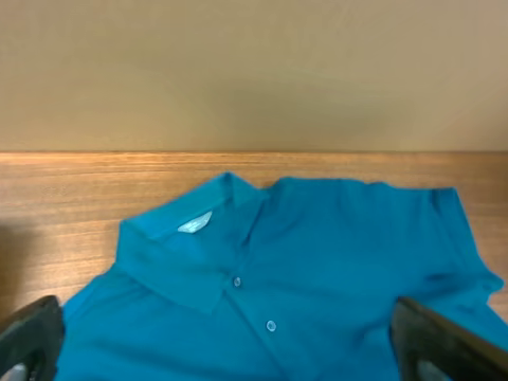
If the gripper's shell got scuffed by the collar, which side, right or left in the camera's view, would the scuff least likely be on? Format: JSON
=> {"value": "right"}
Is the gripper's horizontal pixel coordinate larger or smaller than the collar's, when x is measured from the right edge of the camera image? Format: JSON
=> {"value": "smaller"}
